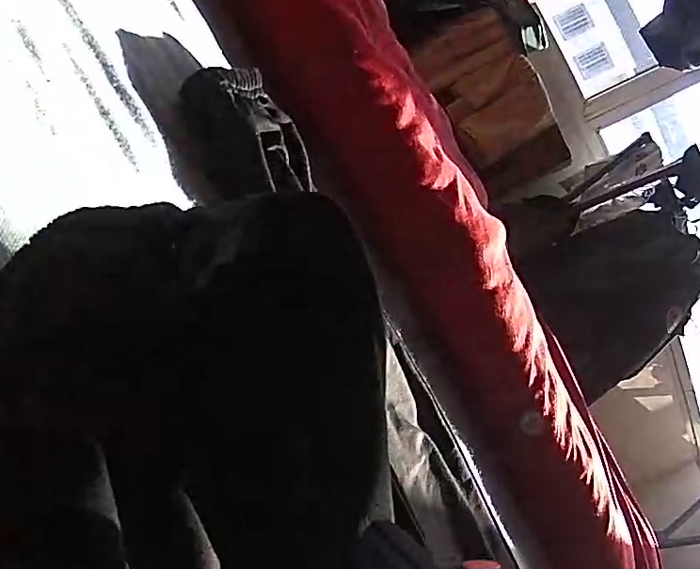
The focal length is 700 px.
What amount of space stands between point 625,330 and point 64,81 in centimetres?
162.1

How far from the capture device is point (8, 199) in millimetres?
173

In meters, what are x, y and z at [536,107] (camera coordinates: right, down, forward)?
(0.494, -0.462, 1.748)

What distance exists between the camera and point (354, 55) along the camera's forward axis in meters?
0.606

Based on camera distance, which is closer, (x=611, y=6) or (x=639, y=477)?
(x=611, y=6)

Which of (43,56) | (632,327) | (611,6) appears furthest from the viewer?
(611,6)

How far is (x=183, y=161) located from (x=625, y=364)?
1.524m

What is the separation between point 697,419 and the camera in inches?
107.22

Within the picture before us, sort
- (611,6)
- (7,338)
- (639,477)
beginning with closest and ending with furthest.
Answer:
(7,338) → (611,6) → (639,477)

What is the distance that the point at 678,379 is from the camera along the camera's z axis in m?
2.694

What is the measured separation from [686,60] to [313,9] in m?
1.781

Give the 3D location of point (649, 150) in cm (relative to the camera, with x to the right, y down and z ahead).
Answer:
(101.3, -46.4, 217.6)

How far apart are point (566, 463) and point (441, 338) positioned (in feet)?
0.731

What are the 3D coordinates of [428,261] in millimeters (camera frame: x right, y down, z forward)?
(74, -22, 658)

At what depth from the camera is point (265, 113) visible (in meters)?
0.411

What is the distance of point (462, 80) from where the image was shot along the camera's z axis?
1.734 metres

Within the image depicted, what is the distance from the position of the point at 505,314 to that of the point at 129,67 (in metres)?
0.483

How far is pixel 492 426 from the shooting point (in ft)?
2.366

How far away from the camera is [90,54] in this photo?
0.270 metres

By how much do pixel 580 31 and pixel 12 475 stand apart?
2.503 metres

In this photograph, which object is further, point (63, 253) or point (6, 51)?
point (6, 51)

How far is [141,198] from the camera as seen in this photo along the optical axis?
0.826ft
